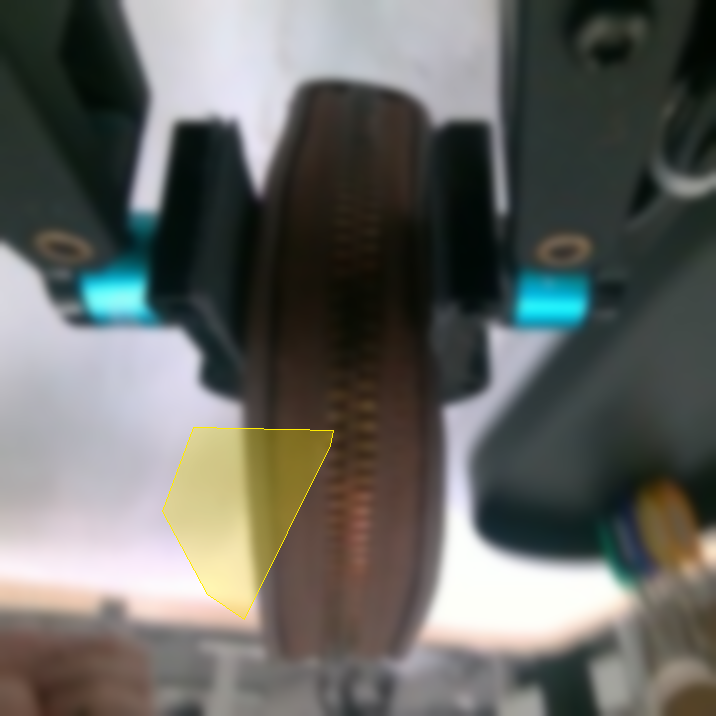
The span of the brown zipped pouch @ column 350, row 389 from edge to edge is 25 millimeters.
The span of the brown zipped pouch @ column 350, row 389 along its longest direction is 90 millimeters.
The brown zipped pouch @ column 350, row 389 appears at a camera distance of 81 millimeters.
